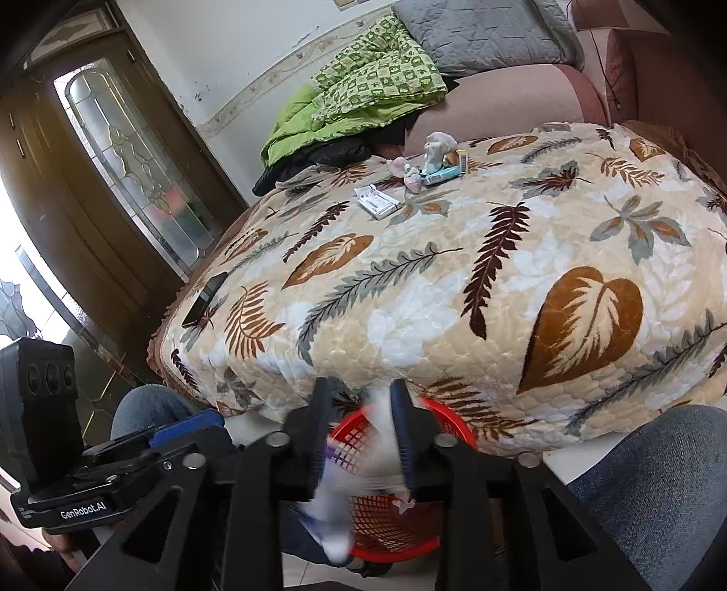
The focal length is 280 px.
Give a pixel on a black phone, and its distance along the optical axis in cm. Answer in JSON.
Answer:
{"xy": [207, 298], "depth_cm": 59.1}

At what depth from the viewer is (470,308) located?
26.4cm

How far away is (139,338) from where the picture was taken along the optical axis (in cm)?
88.7

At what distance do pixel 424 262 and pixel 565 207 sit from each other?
0.743ft

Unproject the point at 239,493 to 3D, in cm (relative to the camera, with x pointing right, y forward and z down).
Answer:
(-3.2, 5.9, 4.8)

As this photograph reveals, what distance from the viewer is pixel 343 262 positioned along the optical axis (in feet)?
1.37

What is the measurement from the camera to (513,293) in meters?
0.25

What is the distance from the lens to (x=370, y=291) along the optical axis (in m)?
0.34

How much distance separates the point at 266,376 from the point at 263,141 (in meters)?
1.28

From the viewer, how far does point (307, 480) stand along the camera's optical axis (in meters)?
0.07

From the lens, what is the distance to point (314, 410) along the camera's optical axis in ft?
0.34

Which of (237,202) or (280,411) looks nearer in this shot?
(280,411)

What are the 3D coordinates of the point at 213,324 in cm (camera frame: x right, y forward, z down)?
(-28.3, 49.5, 2.1)

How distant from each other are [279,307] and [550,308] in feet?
1.19

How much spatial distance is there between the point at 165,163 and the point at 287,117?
0.65m

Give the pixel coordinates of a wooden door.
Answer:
(105,172)

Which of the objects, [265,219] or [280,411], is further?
[265,219]

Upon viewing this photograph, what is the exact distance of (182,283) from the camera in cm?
108.2

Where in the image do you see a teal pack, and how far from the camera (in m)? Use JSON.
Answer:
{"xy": [438, 175], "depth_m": 0.480}

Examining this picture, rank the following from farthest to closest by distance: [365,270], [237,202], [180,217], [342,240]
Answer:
[237,202]
[180,217]
[342,240]
[365,270]
